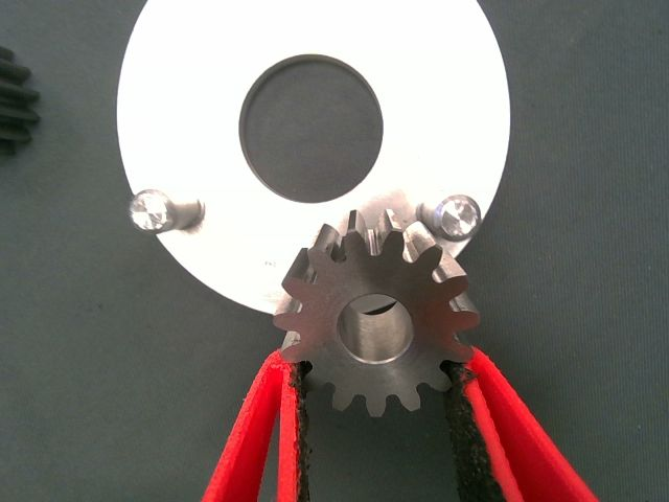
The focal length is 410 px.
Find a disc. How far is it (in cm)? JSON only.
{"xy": [313, 63], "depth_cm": 14.0}
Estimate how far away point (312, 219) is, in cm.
14.6
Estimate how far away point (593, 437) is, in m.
0.163
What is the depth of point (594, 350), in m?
0.157
